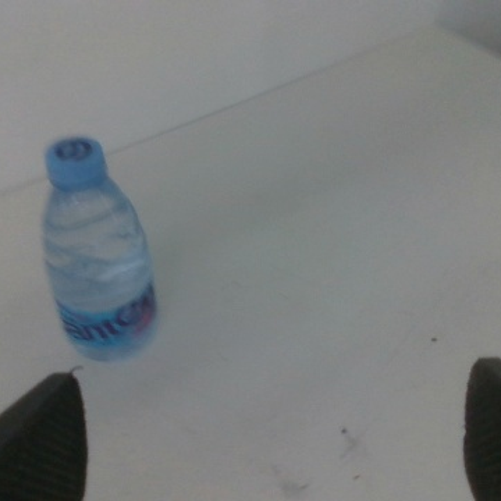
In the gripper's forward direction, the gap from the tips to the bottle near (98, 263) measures 25.3 cm.
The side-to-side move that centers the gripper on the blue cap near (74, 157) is 10.2 cm left.
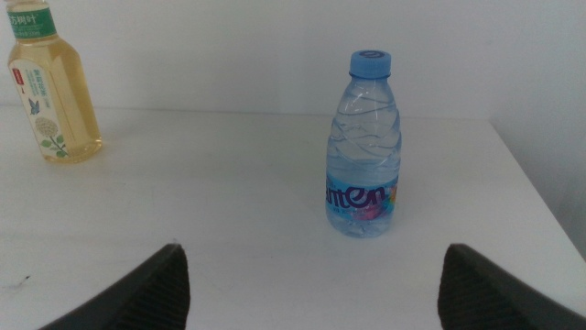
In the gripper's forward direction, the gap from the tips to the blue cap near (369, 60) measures 22.2 cm.
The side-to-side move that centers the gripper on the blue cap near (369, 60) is 5.1 cm right.
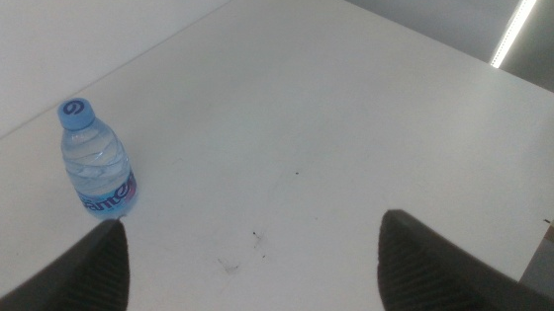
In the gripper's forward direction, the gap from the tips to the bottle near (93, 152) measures 31.7 cm.
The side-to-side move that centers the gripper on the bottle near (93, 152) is 14.9 cm left.
